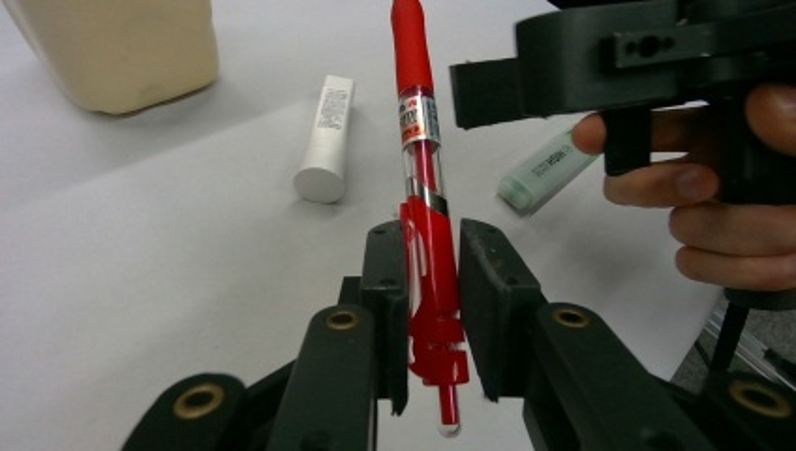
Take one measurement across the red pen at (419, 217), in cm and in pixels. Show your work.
Actual size ≈ 1.0 cm
Opposite edges: (402, 220), (445, 215)
Size in the image = √((445 - 402)² + (220 - 215)²) = 43 px
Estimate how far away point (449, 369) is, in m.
0.085
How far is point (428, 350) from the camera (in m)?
0.087
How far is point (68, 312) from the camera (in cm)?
16.8
